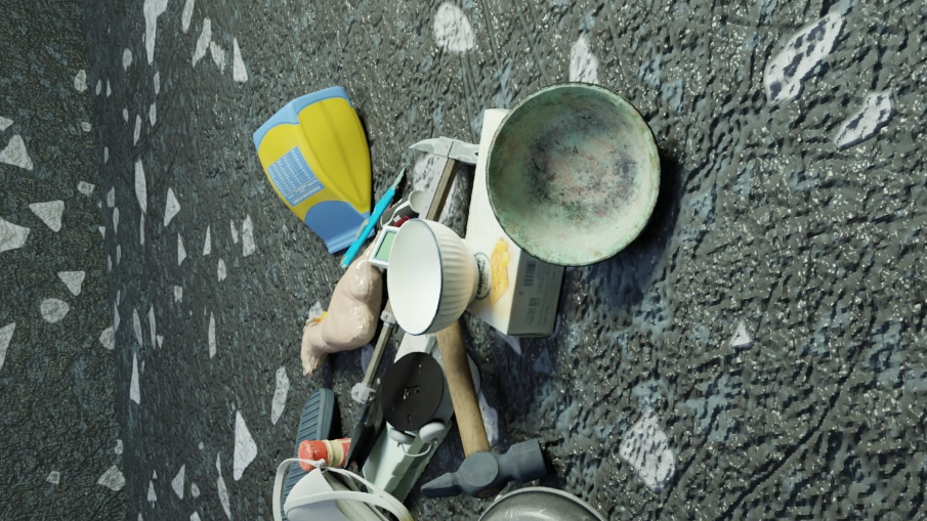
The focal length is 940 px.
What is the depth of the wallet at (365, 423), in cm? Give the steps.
Endpoints: (377, 389), (352, 469)
True size ≈ 11.2 cm
Size in the image = √((377 - 352)² + (469 - 389)²) = 84 px
Depth = focal length · true size / size in the image = 940 · 11.2 / 84 = 125.3 cm
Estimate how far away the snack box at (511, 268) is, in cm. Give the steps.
Endpoints: (505, 109), (515, 336)
True size ≈ 22.6 cm
Size in the image = √((515 - 505)² + (336 - 109)²) = 227 px
Depth = focal length · true size / size in the image = 940 · 22.6 / 227 = 93.6 cm
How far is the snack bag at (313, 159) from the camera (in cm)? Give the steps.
Endpoints: (286, 103), (354, 239)
True size ≈ 21.4 cm
Size in the image = √((354 - 286)² + (239 - 103)²) = 152 px
Depth = focal length · true size / size in the image = 940 · 21.4 / 152 = 132.3 cm
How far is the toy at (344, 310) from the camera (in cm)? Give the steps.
Endpoints: (376, 237), (305, 375)
True size ≈ 22.0 cm
Size in the image = √((376 - 305)² + (375 - 237)²) = 155 px
Depth = focal length · true size / size in the image = 940 · 22.0 / 155 = 133.4 cm
